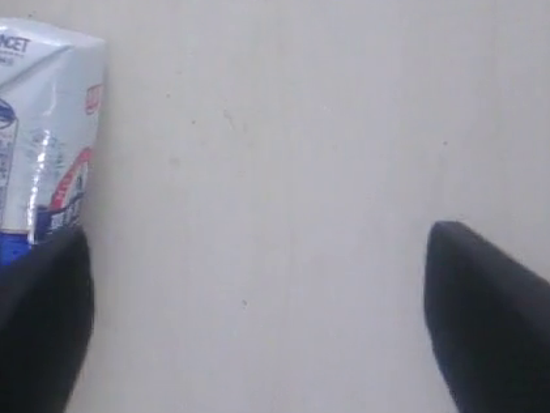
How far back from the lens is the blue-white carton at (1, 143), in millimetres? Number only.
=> 203
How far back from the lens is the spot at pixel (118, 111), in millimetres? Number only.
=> 262
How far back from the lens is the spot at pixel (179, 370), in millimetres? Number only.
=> 287
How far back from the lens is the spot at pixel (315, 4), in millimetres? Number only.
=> 250
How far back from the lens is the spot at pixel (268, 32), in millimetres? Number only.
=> 253
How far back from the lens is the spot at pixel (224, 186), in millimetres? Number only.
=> 268
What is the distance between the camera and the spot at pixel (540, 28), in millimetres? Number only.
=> 249
